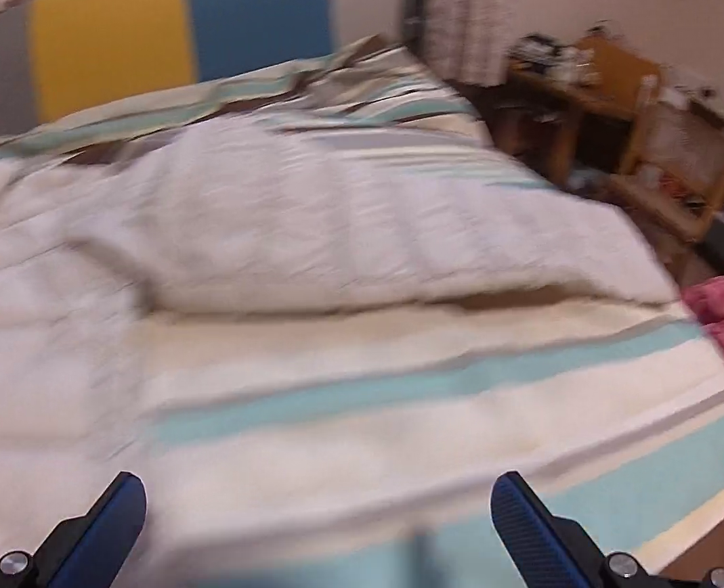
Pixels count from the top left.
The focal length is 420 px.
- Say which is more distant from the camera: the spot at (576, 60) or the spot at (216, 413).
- the spot at (576, 60)
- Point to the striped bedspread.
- (453, 423)
